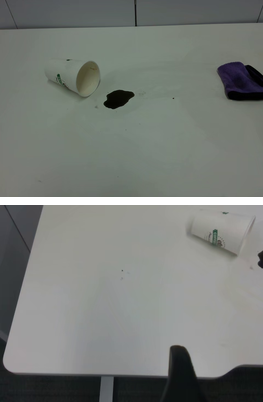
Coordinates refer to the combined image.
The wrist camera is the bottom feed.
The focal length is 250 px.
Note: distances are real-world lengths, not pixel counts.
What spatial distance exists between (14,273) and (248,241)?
2.754 feet

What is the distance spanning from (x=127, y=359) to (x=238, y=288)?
0.935 ft

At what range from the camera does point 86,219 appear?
63.7 cm

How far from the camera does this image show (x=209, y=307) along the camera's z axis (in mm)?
530

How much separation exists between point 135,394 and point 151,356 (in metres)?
0.792

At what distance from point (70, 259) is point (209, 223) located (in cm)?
32.6

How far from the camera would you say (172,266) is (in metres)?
0.576

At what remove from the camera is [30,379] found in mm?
1237

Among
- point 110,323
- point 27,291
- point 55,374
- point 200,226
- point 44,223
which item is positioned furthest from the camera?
point 44,223

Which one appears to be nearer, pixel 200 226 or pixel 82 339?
pixel 82 339

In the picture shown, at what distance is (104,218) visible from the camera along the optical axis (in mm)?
639

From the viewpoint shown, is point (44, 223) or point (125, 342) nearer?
point (125, 342)

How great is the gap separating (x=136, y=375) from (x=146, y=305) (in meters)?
0.146

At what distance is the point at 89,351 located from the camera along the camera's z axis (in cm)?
48.8

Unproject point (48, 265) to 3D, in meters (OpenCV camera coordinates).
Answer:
(-0.195, -0.093, 0.576)

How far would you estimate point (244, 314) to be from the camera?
523mm

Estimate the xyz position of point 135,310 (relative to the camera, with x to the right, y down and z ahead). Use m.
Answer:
(0.002, 0.008, 0.527)

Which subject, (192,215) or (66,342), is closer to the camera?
(66,342)

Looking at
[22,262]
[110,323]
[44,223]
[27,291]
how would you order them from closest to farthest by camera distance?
1. [110,323]
2. [27,291]
3. [44,223]
4. [22,262]

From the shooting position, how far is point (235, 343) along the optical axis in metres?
0.495

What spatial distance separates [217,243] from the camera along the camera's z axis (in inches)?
22.60

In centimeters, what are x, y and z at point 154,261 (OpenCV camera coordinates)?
(4.6, -10.4, 58.1)

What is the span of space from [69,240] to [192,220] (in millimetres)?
307
